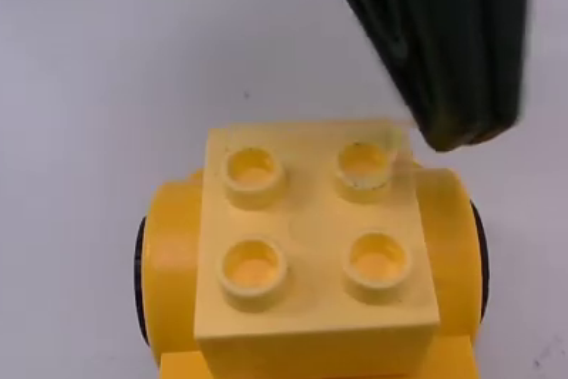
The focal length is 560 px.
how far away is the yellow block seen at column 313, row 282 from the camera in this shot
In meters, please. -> 0.075 m
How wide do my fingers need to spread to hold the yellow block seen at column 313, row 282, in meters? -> 0.032 m
